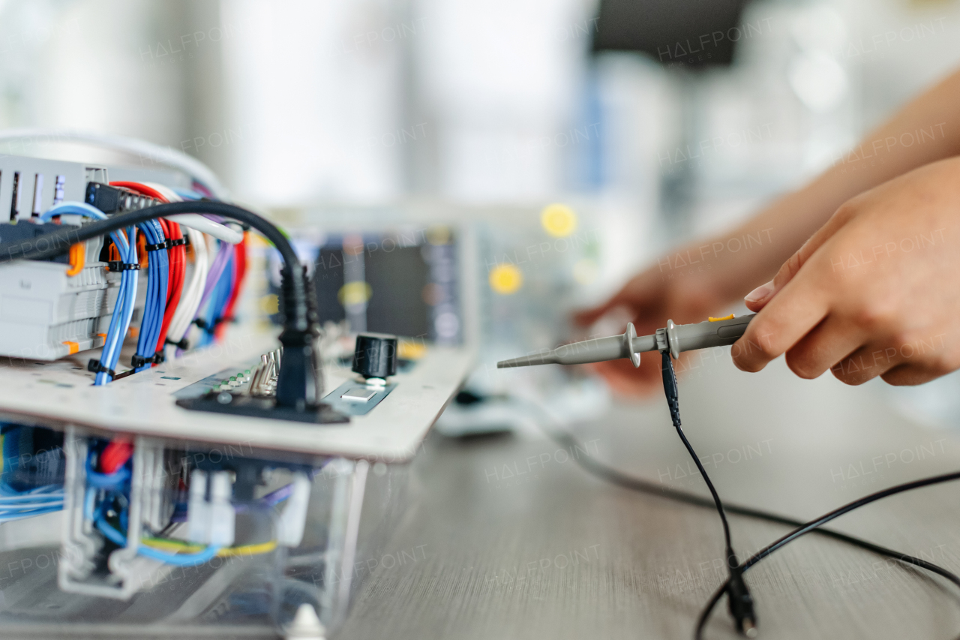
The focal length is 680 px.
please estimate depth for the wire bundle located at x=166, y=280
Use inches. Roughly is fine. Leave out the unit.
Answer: 13
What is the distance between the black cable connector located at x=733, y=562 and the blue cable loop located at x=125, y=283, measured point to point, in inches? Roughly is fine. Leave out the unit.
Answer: 12
